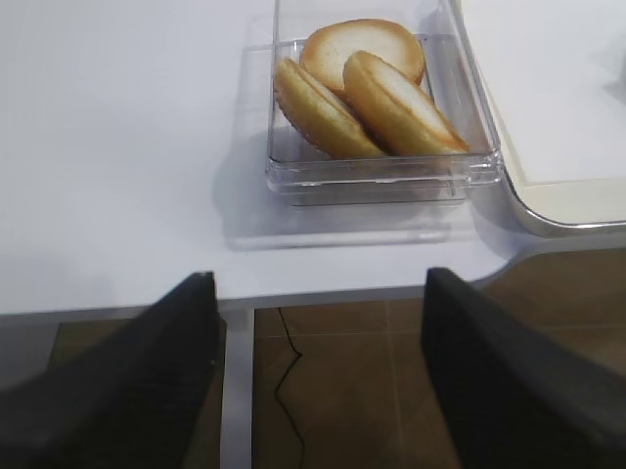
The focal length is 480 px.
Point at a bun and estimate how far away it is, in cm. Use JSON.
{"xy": [311, 107], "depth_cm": 26.0}
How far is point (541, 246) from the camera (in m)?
0.29
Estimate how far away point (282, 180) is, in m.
0.28
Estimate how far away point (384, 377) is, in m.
1.09
